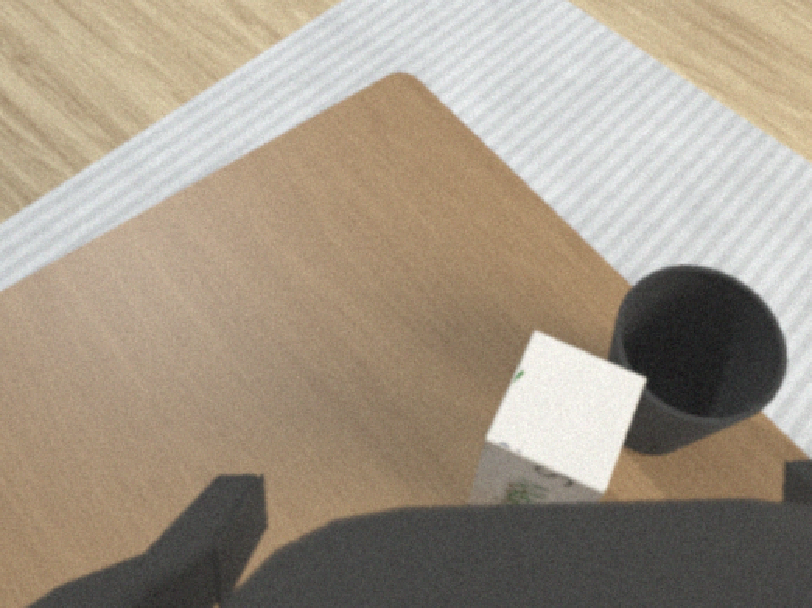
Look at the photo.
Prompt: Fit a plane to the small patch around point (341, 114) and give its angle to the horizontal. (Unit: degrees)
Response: 0 deg

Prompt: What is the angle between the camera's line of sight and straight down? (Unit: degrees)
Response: 27 deg

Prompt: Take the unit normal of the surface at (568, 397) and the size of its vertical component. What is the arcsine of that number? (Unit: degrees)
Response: 90 deg

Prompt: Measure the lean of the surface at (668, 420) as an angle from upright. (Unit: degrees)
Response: 6 deg

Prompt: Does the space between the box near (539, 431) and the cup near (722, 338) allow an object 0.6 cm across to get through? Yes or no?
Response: yes

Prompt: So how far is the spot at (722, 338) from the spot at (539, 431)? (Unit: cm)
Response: 15.6 cm

